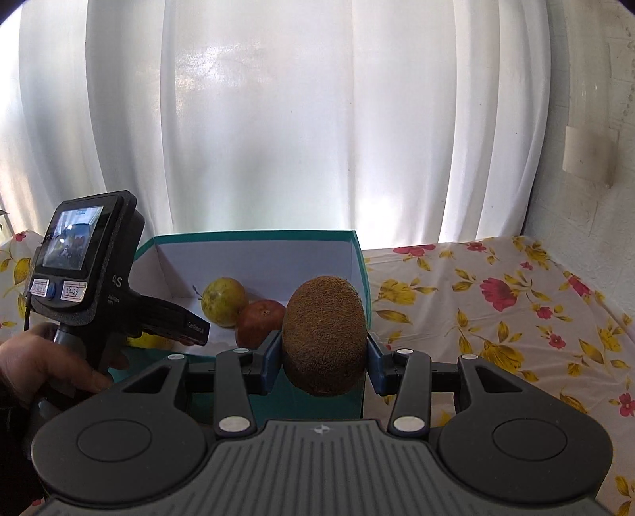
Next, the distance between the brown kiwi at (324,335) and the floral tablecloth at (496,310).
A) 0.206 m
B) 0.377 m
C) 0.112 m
B
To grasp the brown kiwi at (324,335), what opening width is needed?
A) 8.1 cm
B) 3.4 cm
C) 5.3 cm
B
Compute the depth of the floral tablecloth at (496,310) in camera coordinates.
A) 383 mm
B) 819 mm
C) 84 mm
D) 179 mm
A
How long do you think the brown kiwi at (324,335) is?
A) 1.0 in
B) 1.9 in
B
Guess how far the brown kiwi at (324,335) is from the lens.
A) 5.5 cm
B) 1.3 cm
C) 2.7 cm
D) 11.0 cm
D
